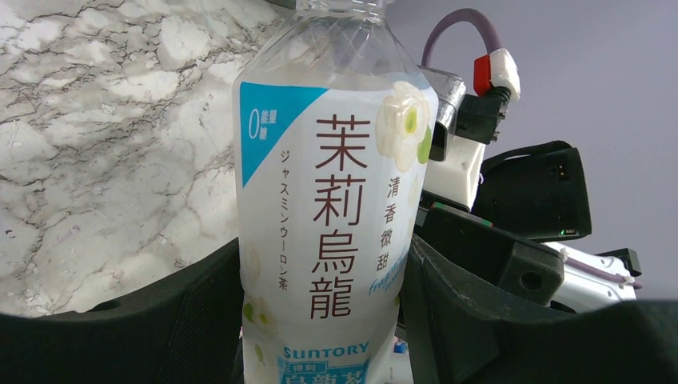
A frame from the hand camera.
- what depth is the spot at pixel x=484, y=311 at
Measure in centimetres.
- Roughly 6.7 cm.
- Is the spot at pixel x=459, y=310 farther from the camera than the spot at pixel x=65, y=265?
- No.
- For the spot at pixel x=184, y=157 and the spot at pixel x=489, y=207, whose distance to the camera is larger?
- The spot at pixel x=184, y=157.
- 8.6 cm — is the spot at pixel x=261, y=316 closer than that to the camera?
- No.
